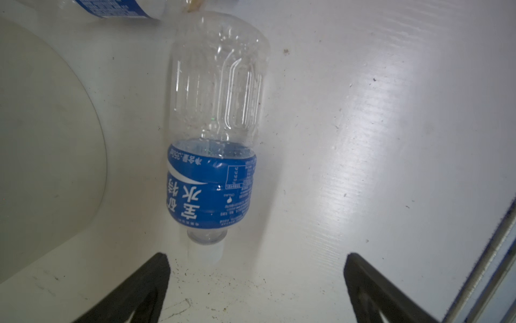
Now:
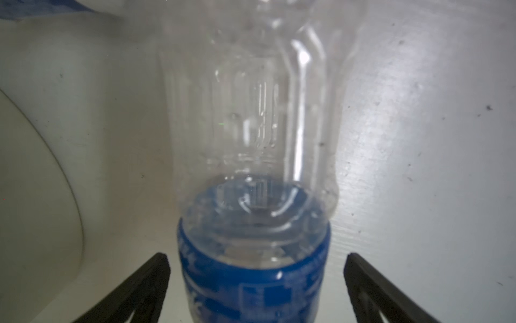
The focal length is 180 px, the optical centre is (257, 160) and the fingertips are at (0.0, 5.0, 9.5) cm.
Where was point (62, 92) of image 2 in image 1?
[111, 68]
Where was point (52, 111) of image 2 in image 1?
[101, 81]
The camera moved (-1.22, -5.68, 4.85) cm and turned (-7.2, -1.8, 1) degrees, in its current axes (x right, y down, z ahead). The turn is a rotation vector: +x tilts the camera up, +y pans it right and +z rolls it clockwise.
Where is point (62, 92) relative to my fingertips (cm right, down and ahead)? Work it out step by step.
Match in image 1: (111, 68)
Lens distortion: small, but non-square pixels can throw off triangulation
Depth ≈ 10.4 cm
Right of the camera ≈ -11.3 cm
Down from the camera ≈ -3.7 cm
From the fingertips = (right, down, depth) - fingertips = (-11.3, -3.7, 10.4) - (0.0, 5.0, 9.5) = (-11.3, -8.7, 0.9) cm
Would the fingertips close on that exact spot? no
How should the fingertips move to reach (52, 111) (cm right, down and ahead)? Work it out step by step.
Match in image 1: (101, 81)
Lens distortion: small, but non-square pixels can throw off triangulation
Depth ≈ 10.8 cm
Right of the camera = (x - centre x) * depth / focal length = (52 - 257) * 10.8 / 180 = -12.3 cm
Down from the camera = (y - centre y) * depth / focal length = (111 - 160) * 10.8 / 180 = -2.9 cm
From the fingertips = (right, down, depth) - fingertips = (-12.3, -2.9, 10.8) - (0.0, 5.0, 9.5) = (-12.3, -7.9, 1.3) cm
Would the fingertips close on that exact spot? no
